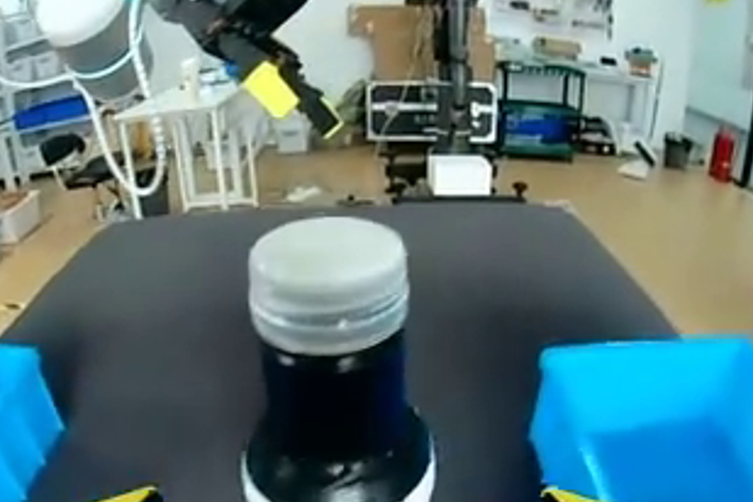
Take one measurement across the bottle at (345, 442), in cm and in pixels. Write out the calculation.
Real span ≈ 5.5 cm
Edges: (249, 442), (430, 442)
Apparent span = 430 − 249 = 181 px
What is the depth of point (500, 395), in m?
0.372
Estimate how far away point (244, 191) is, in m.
2.983
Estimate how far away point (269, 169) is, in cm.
350.9
